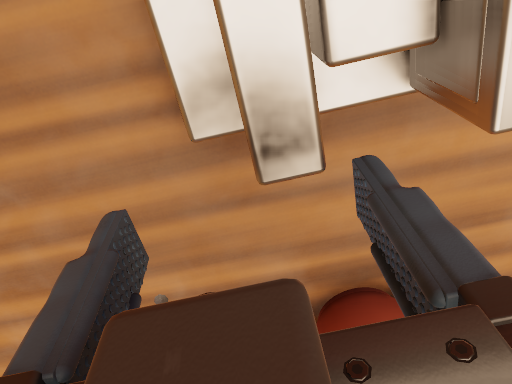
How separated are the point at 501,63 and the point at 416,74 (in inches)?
2.59

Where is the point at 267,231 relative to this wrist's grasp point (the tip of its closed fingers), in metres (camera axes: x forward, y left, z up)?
(0.118, -0.014, -0.021)

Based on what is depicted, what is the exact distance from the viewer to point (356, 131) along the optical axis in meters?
0.240

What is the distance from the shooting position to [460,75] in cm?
15.0

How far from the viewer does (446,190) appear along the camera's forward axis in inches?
10.55

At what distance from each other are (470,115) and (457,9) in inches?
1.63

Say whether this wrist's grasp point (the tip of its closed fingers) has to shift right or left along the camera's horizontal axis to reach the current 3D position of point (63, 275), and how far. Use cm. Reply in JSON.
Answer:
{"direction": "left", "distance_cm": 5.8}

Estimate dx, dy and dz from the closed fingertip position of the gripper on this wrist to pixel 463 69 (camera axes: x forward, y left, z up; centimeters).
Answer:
(-1.1, -8.8, 5.7)

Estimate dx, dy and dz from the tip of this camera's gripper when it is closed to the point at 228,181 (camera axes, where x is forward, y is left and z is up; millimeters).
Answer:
(94, 14, 15)

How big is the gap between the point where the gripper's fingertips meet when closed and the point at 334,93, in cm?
9.2

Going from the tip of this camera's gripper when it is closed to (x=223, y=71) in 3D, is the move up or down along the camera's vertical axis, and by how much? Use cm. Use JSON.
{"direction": "up", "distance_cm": 7.2}

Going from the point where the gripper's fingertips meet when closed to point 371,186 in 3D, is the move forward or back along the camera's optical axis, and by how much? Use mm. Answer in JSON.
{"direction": "back", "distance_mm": 30}

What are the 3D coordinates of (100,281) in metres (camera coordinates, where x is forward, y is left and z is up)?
(0.117, 0.049, -0.028)

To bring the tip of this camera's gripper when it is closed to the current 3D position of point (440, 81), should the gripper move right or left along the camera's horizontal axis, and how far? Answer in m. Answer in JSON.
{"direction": "right", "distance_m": 0.088}

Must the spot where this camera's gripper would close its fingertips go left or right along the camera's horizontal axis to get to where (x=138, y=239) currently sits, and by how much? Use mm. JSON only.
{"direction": "left", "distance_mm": 46}

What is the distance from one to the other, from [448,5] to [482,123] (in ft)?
0.162

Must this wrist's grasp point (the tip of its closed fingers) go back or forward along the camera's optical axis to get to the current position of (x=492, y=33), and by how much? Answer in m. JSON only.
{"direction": "back", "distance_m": 0.031}

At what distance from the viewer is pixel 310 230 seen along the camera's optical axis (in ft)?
0.912

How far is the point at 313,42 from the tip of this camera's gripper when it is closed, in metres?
0.086

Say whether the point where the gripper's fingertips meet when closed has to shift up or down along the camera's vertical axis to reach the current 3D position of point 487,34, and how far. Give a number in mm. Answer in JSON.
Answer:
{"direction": "up", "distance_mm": 64}
